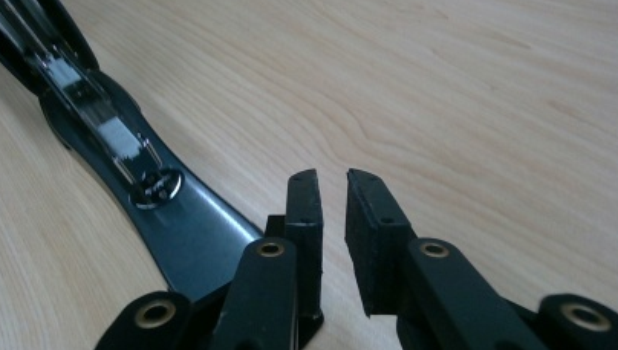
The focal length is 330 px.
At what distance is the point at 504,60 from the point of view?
0.833ft

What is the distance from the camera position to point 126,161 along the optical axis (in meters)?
0.153

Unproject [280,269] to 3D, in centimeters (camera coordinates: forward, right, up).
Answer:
(6.4, -0.5, -1.8)

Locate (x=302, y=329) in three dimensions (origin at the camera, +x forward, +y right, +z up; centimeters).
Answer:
(14.4, -0.3, -6.7)

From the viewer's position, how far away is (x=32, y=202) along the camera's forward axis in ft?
0.634

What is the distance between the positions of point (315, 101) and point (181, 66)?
0.119 meters

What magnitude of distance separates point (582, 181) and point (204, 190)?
0.688 ft

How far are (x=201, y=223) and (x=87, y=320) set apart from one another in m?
0.068

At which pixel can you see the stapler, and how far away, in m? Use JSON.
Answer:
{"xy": [170, 214], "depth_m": 0.167}

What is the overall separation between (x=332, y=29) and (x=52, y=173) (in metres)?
0.236

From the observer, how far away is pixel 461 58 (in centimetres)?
25.7

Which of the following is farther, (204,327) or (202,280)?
(202,280)

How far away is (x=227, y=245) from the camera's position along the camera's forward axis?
156 millimetres

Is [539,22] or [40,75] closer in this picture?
[40,75]

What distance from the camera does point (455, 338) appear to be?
0.050 meters

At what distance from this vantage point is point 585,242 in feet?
0.546

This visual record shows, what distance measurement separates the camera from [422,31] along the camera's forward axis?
0.281 m

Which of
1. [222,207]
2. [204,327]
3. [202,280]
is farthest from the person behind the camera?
[222,207]
